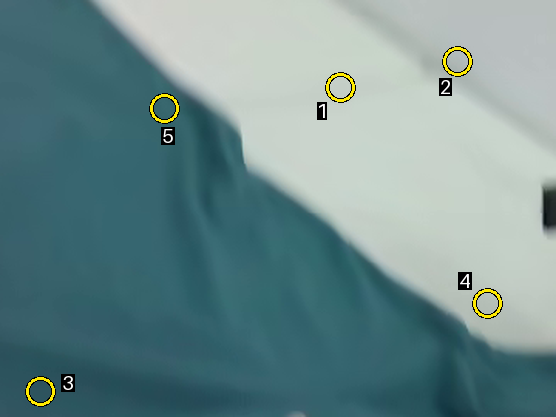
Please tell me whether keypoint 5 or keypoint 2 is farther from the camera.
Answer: keypoint 2
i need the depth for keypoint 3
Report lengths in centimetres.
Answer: 37.1 cm
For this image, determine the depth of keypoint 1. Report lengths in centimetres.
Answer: 74.8 cm
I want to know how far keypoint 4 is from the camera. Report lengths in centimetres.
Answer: 55.9 cm
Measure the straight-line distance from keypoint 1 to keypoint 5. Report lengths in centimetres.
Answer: 19.9 cm
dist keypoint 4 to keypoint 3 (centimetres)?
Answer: 28.6 cm
